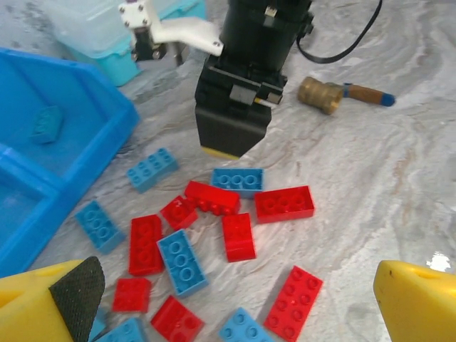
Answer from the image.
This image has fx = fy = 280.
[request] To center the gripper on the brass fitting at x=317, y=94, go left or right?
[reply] right
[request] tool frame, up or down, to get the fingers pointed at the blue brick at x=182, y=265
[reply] down
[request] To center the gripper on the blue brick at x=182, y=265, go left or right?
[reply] left
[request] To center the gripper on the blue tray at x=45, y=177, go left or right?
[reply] left
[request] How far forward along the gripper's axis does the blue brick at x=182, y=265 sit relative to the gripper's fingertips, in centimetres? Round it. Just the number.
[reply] 15
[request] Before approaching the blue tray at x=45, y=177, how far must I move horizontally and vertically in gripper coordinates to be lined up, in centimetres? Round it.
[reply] 22 left, 7 down
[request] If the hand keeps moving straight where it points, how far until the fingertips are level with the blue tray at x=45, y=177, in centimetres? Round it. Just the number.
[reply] 21
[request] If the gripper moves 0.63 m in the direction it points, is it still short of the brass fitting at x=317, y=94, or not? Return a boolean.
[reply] false
